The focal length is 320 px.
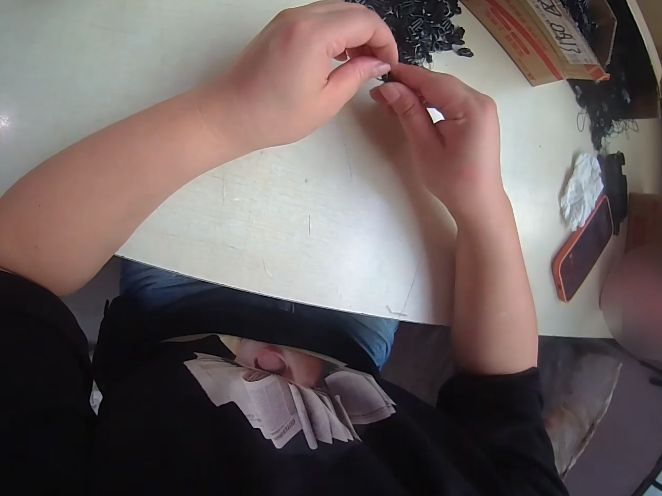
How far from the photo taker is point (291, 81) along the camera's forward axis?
0.14 m

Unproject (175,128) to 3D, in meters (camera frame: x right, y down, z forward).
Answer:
(-0.084, -0.064, 0.151)

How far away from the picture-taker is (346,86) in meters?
0.17

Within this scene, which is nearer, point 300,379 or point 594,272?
point 300,379

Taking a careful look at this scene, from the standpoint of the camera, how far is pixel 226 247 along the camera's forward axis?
233 mm

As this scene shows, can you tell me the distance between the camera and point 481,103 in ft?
0.54

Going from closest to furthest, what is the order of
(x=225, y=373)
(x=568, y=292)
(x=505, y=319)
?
(x=225, y=373)
(x=505, y=319)
(x=568, y=292)

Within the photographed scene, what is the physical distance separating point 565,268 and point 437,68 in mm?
296

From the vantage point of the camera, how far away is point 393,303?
284 millimetres

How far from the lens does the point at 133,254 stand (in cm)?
21.3

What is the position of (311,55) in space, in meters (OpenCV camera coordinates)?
(-0.009, -0.093, 0.135)

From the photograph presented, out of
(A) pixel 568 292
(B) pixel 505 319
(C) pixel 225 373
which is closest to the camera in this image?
(C) pixel 225 373

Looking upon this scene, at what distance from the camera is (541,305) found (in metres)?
0.36

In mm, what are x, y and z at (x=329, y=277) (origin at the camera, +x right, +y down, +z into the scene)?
(-1, 24, 261)

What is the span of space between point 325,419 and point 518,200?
0.963ft

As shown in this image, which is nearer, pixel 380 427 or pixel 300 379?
pixel 380 427

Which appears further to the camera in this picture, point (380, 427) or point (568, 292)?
point (568, 292)

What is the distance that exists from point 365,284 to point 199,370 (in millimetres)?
150

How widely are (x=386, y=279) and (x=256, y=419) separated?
15.9cm

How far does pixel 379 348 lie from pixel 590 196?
38.2 centimetres

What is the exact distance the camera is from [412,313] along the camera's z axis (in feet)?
0.96

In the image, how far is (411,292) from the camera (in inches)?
11.32

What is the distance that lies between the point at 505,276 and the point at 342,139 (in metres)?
0.17
